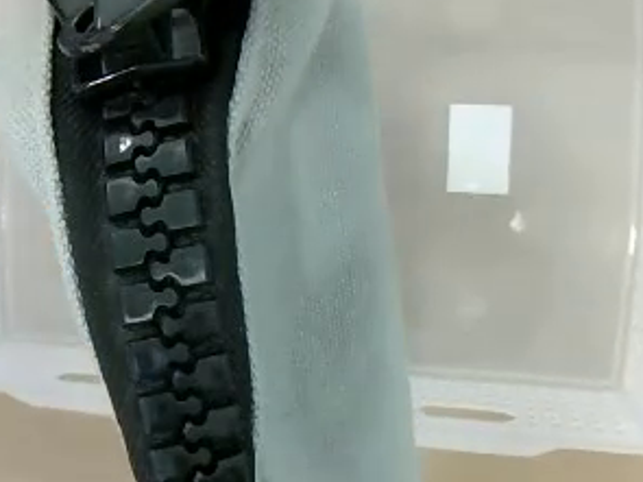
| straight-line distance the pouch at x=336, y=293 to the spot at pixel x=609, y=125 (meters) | 0.326 |
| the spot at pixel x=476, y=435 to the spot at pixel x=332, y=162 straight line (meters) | 0.272 |
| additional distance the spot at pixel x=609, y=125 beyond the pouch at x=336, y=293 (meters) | 0.271 |
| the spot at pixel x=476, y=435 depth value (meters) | 0.395 |
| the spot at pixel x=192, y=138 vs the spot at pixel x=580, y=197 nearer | spot at pixel x=192, y=138 |
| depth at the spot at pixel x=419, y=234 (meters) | 0.460 |
